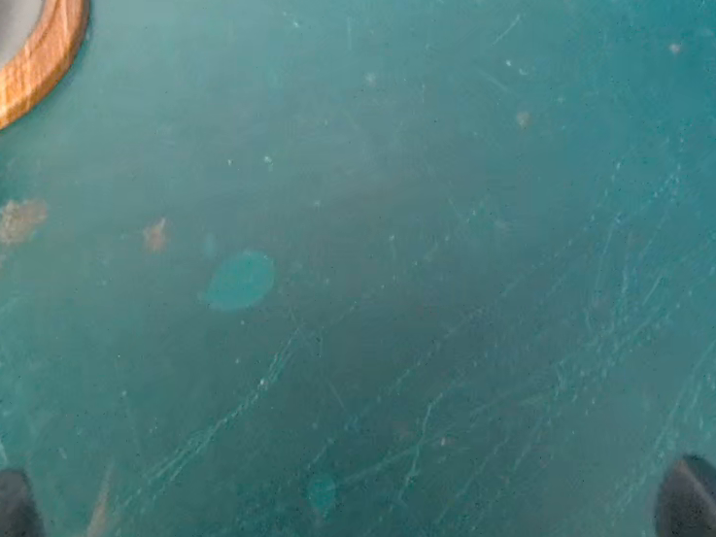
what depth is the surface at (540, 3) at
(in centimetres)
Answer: 21.7 centimetres
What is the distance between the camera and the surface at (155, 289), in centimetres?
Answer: 18.4 centimetres
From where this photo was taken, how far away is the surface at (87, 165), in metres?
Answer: 0.195 metres
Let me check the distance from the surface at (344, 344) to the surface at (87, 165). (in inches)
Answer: 3.7 inches
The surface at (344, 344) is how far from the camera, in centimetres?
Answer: 18.0 centimetres
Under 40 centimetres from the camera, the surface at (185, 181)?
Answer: yes
